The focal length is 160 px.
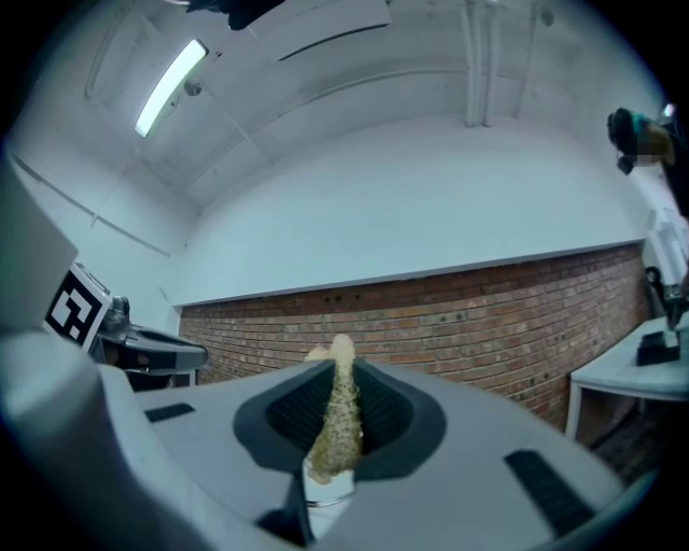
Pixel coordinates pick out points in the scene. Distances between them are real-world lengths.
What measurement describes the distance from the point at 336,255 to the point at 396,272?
34.1 centimetres

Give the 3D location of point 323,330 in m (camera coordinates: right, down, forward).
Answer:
(-0.132, 0.315, 0.923)

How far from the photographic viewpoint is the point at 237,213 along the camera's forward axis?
1.49m

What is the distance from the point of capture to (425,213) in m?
0.81

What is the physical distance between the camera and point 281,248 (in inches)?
41.74

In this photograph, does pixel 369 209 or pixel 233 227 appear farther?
pixel 233 227

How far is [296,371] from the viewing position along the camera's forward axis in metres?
0.09

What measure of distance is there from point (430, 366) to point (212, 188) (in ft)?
10.18

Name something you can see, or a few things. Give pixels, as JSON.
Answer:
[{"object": "yellow sponge", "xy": [342, 414]}]

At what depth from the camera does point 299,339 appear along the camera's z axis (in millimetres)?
951

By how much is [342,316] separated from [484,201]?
1063 mm

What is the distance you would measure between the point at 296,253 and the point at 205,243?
152.7cm

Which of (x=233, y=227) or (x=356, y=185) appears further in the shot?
(x=233, y=227)

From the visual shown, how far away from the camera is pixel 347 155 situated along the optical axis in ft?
3.91

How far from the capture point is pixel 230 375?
3.374ft

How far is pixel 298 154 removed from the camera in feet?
4.86

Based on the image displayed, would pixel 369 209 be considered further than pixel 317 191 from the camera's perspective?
No

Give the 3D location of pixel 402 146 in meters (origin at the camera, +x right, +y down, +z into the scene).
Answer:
(0.441, -1.027, 1.041)
